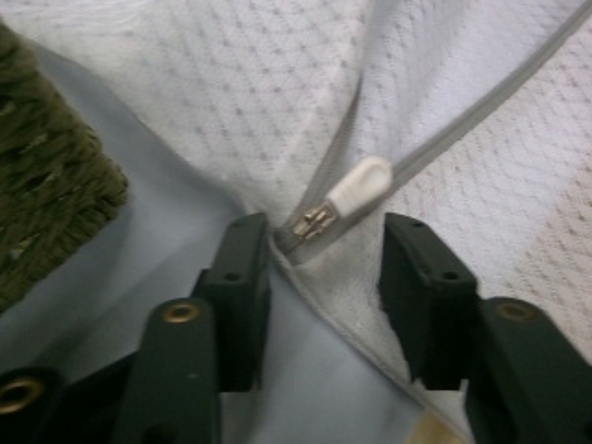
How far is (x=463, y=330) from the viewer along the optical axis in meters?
0.069

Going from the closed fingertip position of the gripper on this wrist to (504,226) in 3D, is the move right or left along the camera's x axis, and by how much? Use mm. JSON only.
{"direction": "right", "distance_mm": 53}

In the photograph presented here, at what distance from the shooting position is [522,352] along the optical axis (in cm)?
5.6

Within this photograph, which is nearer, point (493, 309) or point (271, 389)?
point (493, 309)

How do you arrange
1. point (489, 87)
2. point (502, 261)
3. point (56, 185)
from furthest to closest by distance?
1. point (489, 87)
2. point (502, 261)
3. point (56, 185)

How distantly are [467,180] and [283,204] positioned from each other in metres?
0.061

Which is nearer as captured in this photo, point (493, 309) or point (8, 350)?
point (493, 309)

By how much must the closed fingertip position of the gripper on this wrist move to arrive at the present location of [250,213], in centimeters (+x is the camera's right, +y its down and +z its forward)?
(-1.8, -1.0, -1.3)

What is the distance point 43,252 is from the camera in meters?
0.097

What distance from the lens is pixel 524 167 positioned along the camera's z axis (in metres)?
0.128

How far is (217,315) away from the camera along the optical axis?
69 millimetres

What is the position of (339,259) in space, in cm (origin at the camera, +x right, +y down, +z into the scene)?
(1.1, 1.0, 10.1)

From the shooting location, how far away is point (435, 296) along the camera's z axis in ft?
0.226

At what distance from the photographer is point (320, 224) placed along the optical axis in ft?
0.322

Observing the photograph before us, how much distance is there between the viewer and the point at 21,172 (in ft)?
0.251

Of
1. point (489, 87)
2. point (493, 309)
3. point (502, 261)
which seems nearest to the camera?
point (493, 309)

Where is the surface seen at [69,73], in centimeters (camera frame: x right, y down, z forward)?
(-7.4, -4.9, 12.9)

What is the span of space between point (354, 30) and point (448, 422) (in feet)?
0.331

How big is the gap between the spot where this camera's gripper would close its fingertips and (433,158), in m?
0.046

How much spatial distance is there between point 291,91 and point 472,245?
0.214 ft

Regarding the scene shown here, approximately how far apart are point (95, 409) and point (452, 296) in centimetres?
5.8

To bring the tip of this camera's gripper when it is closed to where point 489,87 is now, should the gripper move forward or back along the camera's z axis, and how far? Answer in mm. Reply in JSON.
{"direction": "forward", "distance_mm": 28}

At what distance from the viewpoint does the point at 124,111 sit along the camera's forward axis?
12.7 centimetres

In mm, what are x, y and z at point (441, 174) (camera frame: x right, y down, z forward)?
(44, -14, 123)

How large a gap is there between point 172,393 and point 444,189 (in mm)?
97

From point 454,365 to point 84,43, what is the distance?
0.377ft
